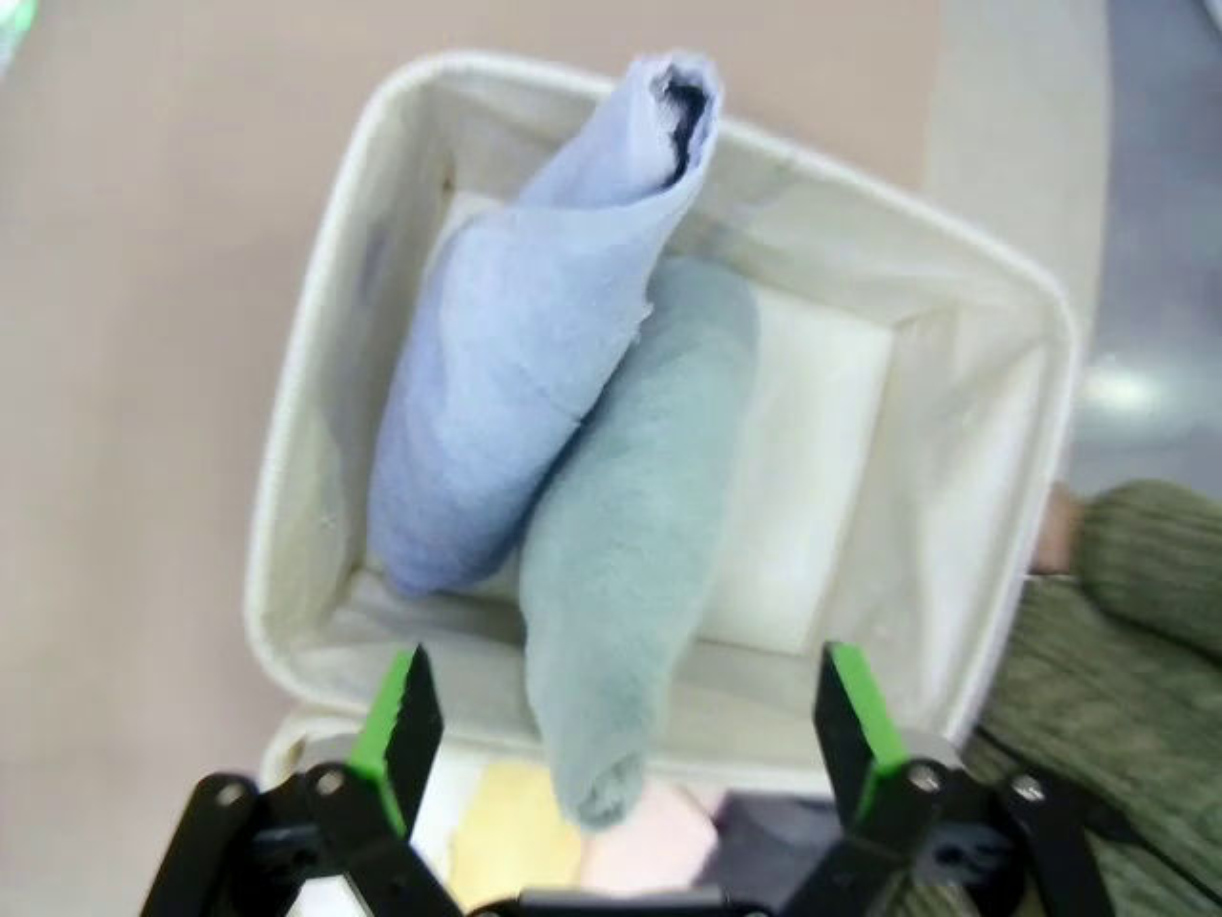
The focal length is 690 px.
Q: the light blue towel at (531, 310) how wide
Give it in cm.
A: 7.1 centimeters.
